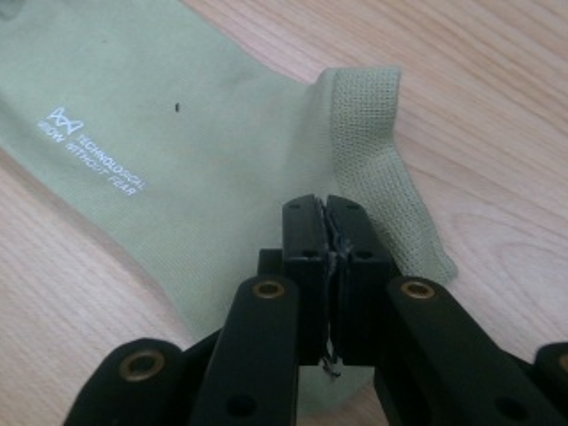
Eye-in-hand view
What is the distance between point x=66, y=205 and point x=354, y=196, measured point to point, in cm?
about 9 centimetres
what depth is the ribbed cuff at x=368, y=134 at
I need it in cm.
about 11 centimetres
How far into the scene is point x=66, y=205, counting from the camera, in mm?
about 118 millimetres
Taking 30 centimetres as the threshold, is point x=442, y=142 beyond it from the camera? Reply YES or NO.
NO
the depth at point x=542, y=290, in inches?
about 4 inches
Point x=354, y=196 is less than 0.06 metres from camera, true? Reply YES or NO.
NO
